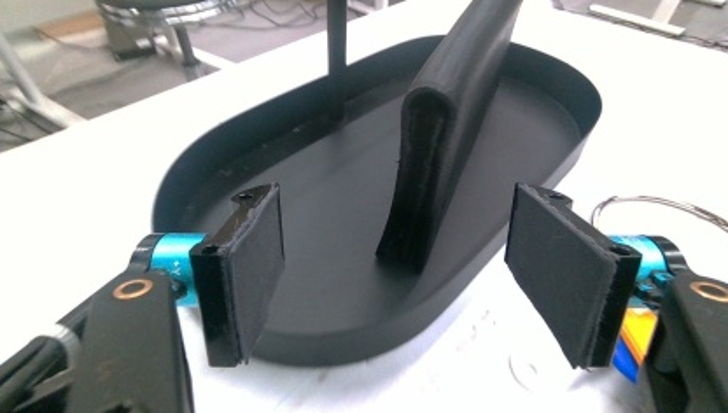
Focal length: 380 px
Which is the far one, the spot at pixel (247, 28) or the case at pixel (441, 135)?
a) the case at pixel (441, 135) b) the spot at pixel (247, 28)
b) the spot at pixel (247, 28)
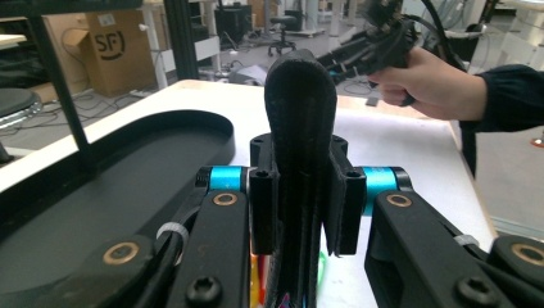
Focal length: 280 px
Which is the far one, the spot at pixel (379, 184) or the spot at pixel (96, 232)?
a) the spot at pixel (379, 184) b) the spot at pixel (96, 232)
b) the spot at pixel (96, 232)
